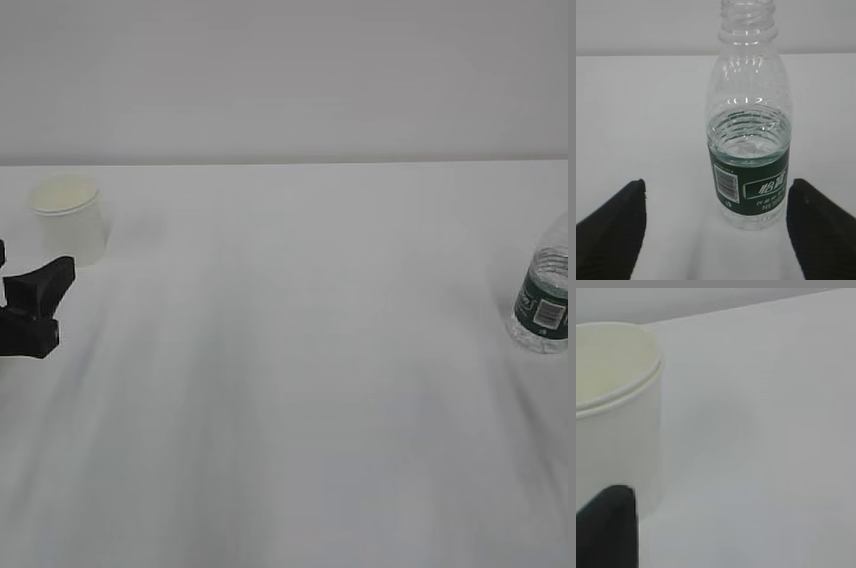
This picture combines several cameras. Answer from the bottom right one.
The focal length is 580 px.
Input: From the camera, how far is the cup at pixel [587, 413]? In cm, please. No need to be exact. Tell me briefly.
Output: Approximately 25cm.
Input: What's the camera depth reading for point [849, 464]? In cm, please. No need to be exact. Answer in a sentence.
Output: It's 32cm away.
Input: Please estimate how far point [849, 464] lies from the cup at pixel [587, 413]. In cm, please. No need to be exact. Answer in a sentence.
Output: It comes to 15cm.
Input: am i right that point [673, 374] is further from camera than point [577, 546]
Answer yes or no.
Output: yes
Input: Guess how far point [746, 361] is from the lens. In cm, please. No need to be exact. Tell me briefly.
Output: Around 41cm.
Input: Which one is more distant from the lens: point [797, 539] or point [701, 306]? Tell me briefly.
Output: point [701, 306]
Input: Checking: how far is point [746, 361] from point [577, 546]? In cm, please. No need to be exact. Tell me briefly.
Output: Around 33cm.
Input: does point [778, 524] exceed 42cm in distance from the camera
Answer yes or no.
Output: no
